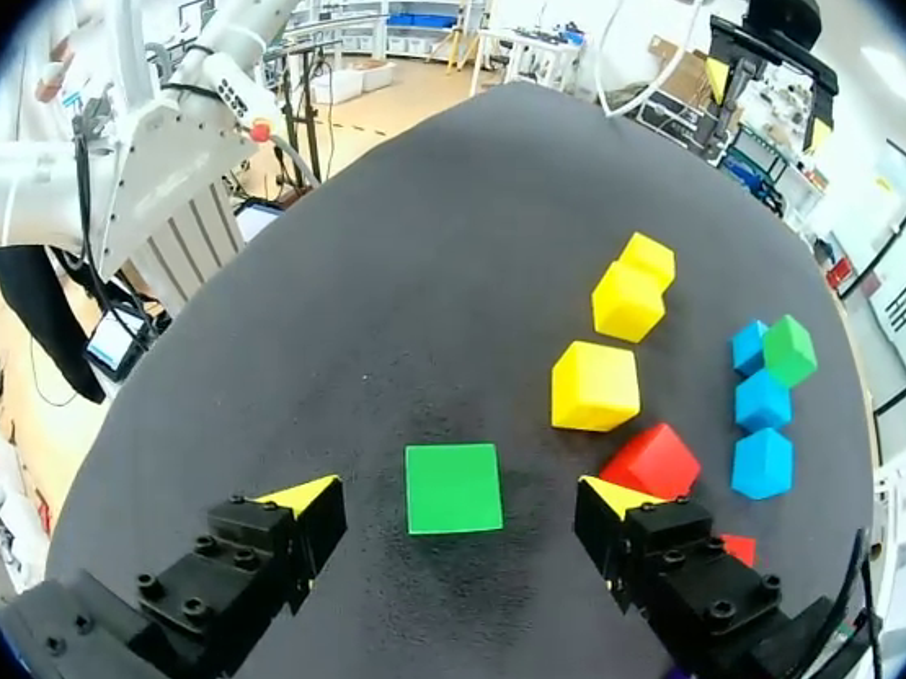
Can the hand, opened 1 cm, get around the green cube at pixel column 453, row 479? nope
